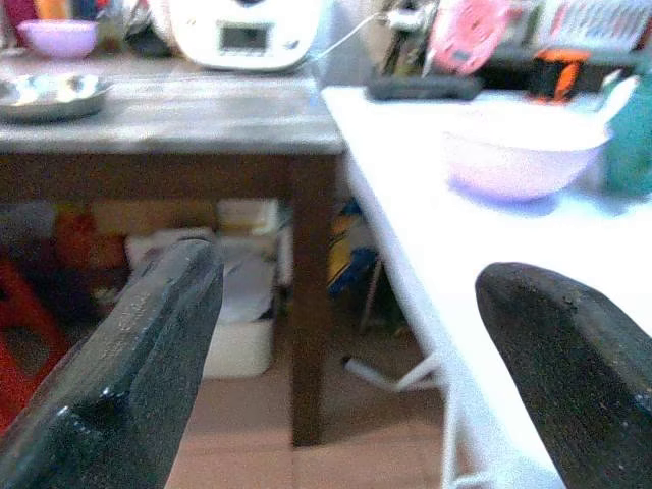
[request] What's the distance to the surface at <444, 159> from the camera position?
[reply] Estimated at 37.5 centimeters.
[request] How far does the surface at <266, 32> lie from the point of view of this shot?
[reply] 80.6 centimeters, roughly.
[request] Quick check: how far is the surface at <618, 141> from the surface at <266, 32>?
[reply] About 66.9 centimeters apart.
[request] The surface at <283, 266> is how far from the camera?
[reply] 106.7 centimeters or so.
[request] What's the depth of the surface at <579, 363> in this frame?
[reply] Estimated at 6.9 centimeters.
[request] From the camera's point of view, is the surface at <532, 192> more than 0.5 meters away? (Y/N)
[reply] N
